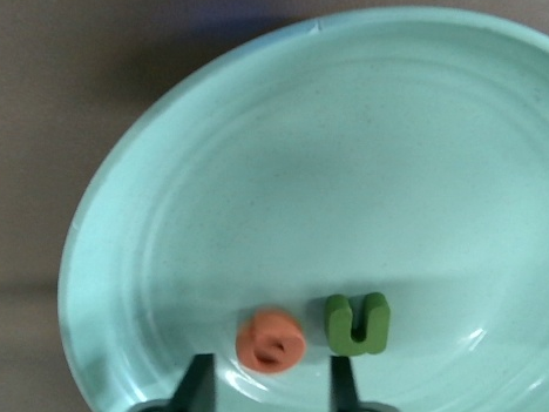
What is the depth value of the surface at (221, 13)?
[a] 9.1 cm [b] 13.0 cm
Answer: [b]
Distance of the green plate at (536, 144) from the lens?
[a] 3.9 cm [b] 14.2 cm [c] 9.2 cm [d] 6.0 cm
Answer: [b]
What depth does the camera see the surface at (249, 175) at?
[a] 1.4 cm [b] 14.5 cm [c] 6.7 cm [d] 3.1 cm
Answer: [b]
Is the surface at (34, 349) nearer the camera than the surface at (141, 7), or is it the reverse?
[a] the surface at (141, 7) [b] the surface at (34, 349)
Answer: [a]
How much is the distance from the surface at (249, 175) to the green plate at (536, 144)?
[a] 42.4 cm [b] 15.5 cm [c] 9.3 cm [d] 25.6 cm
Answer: [c]
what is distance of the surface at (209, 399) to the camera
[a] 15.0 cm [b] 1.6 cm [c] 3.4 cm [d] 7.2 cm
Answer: [a]
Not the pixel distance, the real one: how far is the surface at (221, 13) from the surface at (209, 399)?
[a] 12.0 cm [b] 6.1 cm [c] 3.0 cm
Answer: [a]
